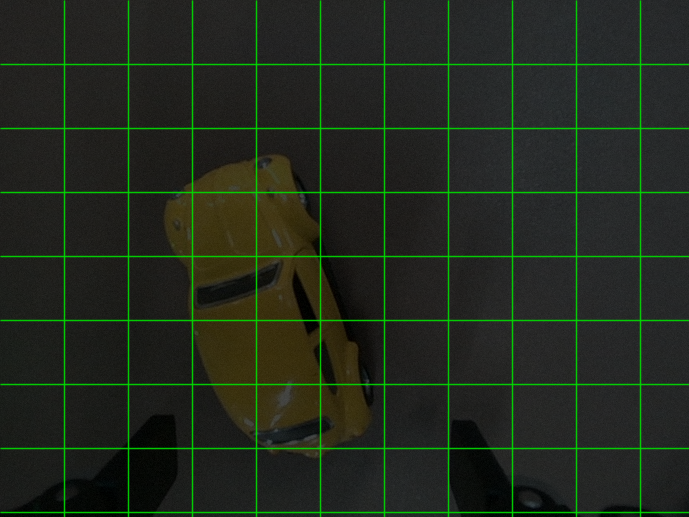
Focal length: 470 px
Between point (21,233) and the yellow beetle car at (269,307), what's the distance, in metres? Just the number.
0.119
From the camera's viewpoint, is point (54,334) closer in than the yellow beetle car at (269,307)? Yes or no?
No.
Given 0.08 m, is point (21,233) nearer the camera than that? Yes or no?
No.
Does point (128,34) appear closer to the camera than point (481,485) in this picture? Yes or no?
No.
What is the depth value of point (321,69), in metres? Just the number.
0.155
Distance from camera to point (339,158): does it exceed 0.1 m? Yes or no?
Yes.
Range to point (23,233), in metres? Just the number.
0.183
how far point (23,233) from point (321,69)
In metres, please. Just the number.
0.134
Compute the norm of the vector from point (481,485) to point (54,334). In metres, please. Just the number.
0.172
